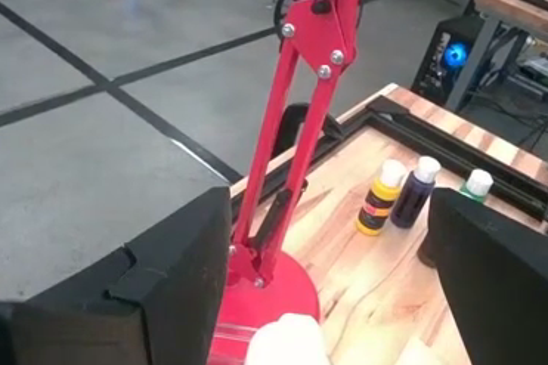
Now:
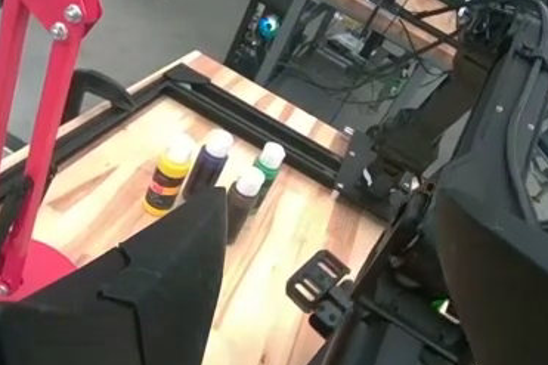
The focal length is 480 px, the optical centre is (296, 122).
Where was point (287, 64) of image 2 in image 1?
[475, 93]
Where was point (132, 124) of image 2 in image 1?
[341, 152]
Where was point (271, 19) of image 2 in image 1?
[457, 49]
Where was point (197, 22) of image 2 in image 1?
[381, 57]
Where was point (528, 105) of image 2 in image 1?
moved
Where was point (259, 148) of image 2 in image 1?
[461, 176]
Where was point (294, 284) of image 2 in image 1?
hidden
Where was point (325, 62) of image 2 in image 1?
[518, 90]
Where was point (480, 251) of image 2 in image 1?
on the gripper
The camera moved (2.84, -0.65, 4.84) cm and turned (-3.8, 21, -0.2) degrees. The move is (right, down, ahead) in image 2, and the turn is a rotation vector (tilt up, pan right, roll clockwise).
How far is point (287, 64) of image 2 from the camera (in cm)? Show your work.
Match in image 1: (475, 93)
Lens distortion: small
Without the rotation = (475, 93) rotated by (3.8, -21, 0.2) degrees = (292, 64)
Parallax in x = 292 − 287 = 5 px, too small to triangulate
Estimated depth ≈ 266.5 cm
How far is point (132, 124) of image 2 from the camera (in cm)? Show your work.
Match in image 1: (341, 152)
Lens distortion: small
Without the rotation = (341, 152) rotated by (3.8, -21, 0.2) degrees = (162, 120)
Parallax in x = 162 − 132 = 30 px
Pixels from centre = 162 − 296 = -134 px
Depth = (focal length × move right − pixels from centre × move ahead) ÷ parallax = (480 × 2.84 − (-134) × 4.84) ÷ 30 = (1363.2 − (-648.56)) ÷ 30 = 2011.76 ÷ 30 = 67.1 cm
